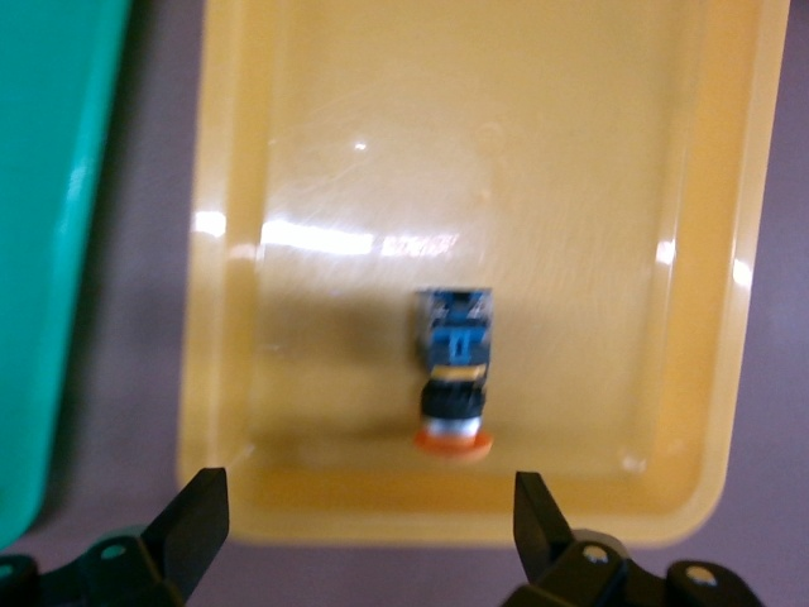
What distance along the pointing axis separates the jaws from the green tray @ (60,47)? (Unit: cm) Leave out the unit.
7.6

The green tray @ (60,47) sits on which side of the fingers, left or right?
left

